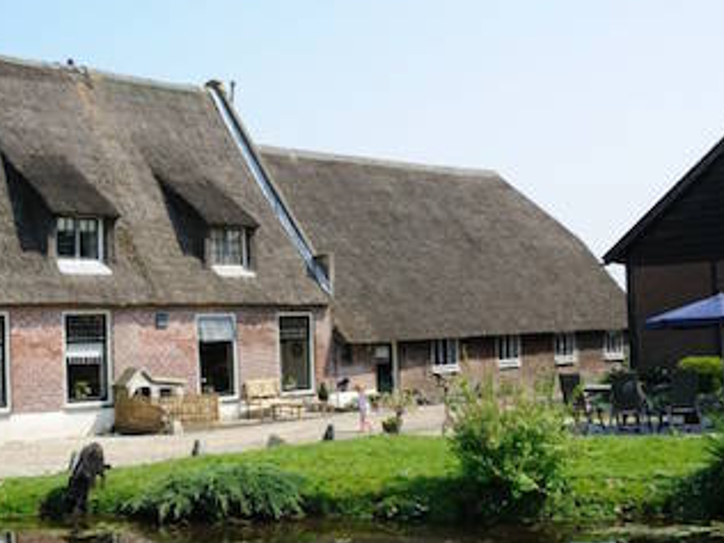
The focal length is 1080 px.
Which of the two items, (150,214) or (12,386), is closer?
(12,386)

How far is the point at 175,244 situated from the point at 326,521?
1430 centimetres

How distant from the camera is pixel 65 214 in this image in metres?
24.0

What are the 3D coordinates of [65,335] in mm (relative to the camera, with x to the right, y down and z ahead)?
(-6651, 1439, 23815)

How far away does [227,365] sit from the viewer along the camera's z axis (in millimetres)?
27258

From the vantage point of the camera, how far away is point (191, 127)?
101ft

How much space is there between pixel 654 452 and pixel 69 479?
827 centimetres

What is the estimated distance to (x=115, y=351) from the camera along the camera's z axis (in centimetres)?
2468

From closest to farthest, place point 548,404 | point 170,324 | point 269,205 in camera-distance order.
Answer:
point 548,404, point 170,324, point 269,205

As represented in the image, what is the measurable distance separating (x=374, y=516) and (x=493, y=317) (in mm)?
20186

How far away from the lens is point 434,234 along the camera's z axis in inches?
1407

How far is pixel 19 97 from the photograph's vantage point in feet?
88.4

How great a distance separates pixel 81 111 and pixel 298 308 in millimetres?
7784

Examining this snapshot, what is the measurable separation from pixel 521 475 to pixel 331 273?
57.1 feet

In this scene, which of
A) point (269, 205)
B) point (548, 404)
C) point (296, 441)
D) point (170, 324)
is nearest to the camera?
point (548, 404)

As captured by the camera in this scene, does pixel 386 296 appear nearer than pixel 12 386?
No

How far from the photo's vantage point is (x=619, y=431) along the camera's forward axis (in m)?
20.2

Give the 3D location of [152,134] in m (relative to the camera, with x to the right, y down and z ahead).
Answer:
(-5.77, -3.79, 29.41)

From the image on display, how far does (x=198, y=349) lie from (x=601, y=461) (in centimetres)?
1345

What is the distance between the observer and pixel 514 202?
41.4 m

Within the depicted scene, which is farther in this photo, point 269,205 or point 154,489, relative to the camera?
point 269,205

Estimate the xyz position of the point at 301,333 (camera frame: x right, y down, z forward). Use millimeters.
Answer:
(-1647, 1668, 29150)

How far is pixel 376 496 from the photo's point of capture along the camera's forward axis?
1408cm
